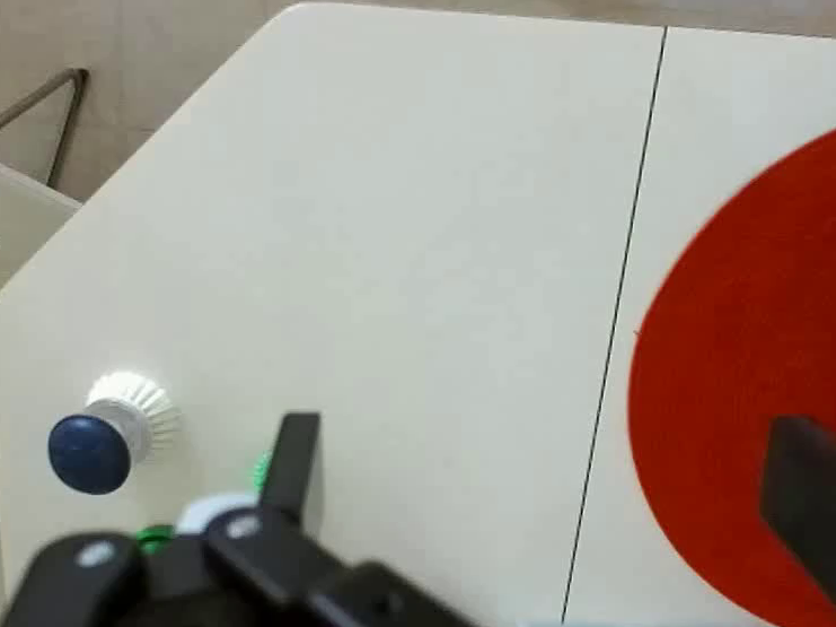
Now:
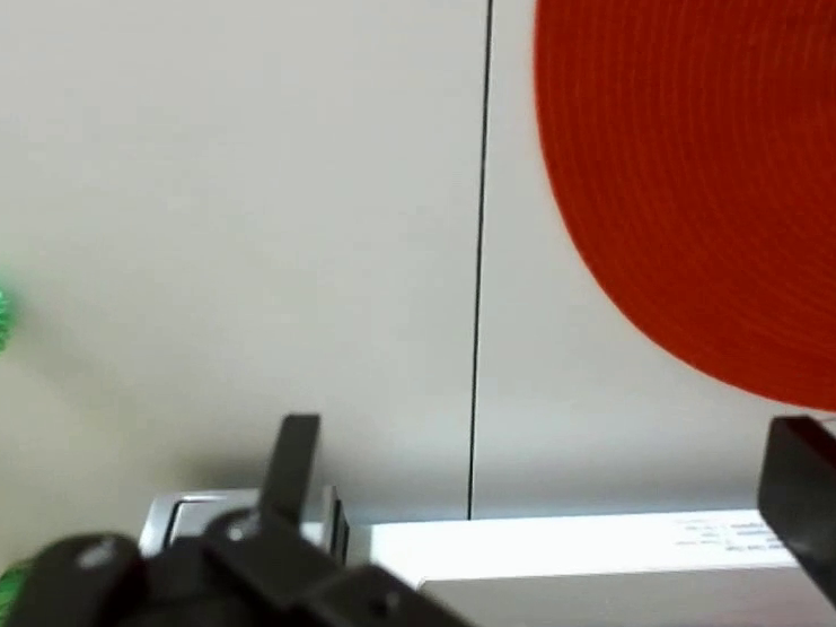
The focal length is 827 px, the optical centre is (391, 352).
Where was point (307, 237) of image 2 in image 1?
[494, 470]
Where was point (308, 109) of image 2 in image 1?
[511, 399]
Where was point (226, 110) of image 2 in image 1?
[467, 393]
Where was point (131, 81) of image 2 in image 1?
[421, 372]
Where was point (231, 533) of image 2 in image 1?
on the gripper
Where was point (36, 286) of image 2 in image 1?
[326, 476]
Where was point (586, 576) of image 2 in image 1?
out of view
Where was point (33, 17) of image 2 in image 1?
[382, 335]
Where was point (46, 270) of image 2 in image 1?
[336, 467]
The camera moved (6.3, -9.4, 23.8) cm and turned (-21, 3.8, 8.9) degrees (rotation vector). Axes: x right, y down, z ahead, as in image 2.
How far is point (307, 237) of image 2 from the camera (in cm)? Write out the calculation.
Match in image 1: (494, 470)
Lens distortion: small
Corrected for the turn = (494, 470) rotated by (21, -3.8, -8.9) degrees = (433, 151)
Disparity in x = 433 − 307 = 126 px
Pixels from centre = 433 − 391 = 42 px
Depth = (focal length × move right − pixels from centre × move ahead) ÷ disparity = (827 × 6.3 − 42 × 23.8) ÷ 126 = (5210.1 − 999.6) ÷ 126 = 4210.5 ÷ 126 = 33.4 cm
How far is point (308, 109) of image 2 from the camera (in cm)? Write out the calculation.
Match in image 1: (511, 399)
Lens distortion: small
Corrected for the turn = (511, 399) rotated by (21, -3.8, -8.9) degrees = (441, 73)
Disparity in x = 441 − 308 = 133 px
Pixels from centre = 441 − 391 = 50 px
Depth = (focal length × move right − pixels from centre × move ahead) ÷ disparity = (827 × 6.3 − 50 × 23.8) ÷ 133 = (5210.1 − 1190) ÷ 133 = 4020.1 ÷ 133 = 30.2 cm
